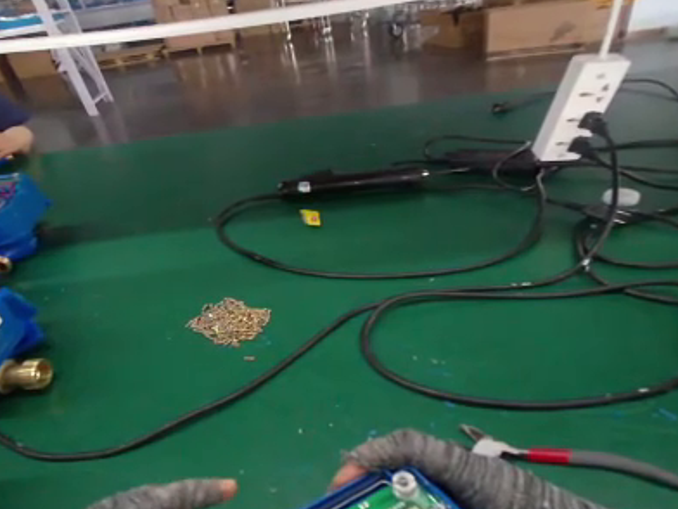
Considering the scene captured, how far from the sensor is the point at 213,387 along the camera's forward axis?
0.453 metres

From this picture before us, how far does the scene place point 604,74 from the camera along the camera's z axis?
628 mm

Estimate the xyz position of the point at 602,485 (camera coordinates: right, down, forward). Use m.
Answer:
(0.160, 0.187, 0.359)

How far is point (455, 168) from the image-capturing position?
0.799 m

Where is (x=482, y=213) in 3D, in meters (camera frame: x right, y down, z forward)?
(0.176, -0.069, 0.694)

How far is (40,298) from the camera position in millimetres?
618

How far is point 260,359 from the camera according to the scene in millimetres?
482

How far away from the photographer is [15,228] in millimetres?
666

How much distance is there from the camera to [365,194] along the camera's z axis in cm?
76.8

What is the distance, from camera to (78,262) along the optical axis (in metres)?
0.717

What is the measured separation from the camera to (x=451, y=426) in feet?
1.320
